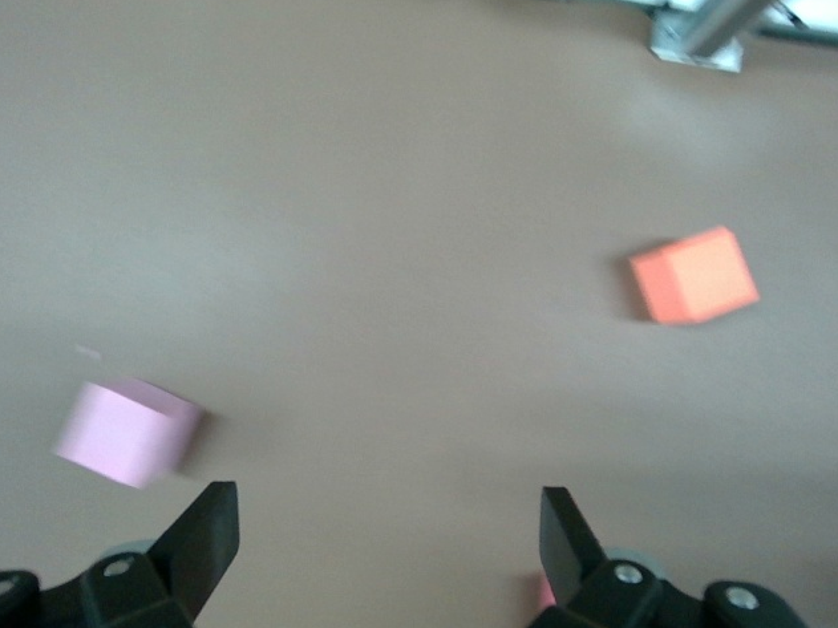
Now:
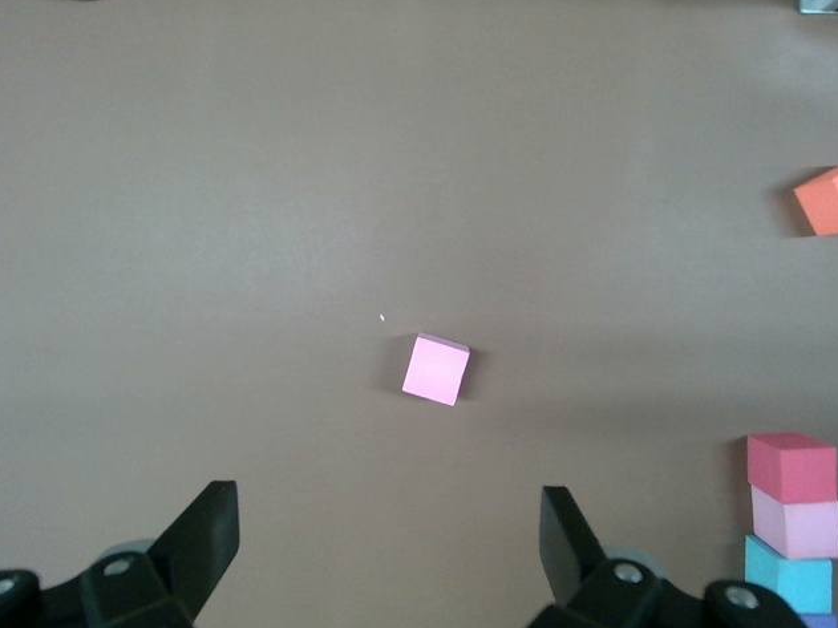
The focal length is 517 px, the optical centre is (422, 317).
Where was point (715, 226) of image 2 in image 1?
[531, 291]
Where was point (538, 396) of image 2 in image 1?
[277, 481]
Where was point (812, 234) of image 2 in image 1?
[648, 318]
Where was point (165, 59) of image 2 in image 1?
out of view
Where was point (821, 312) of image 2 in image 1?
[650, 418]
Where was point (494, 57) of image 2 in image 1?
[282, 43]
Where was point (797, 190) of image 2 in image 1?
[636, 263]
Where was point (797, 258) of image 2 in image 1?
[628, 345]
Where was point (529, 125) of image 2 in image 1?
[313, 131]
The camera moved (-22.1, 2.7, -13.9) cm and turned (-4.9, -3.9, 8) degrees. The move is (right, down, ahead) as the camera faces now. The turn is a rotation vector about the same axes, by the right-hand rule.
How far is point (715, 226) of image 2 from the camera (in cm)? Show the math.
Same point in image 1: (531, 291)
Lens distortion: small
Without the rotation = (531, 291) rotated by (4.9, 3.9, -8) degrees = (561, 228)
Shift in x = 561 − 715 = -154 px
Pixels from centre = 561 − 422 = 139 px
Depth = (focal length × move right − pixels from centre × move ahead) ÷ shift = (517 × (-22.1) − 139 × (-13.9)) ÷ (-154) = (-11425.7 − (-1932.1)) ÷ (-154) = -9493.6 ÷ (-154) = 61.6 cm
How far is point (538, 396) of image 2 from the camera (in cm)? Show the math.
Same point in image 1: (277, 481)
Lens distortion: small
Without the rotation = (277, 481) rotated by (4.9, 3.9, -8) degrees = (337, 447)
Shift in x = 337 − 538 = -201 px
Pixels from centre = 337 − 422 = -85 px
Depth = (focal length × move right − pixels from centre × move ahead) ÷ shift = (517 × (-22.1) − (-85) × (-13.9)) ÷ (-201) = (-11425.7 − 1181.5) ÷ (-201) = -12607.2 ÷ (-201) = 62.7 cm
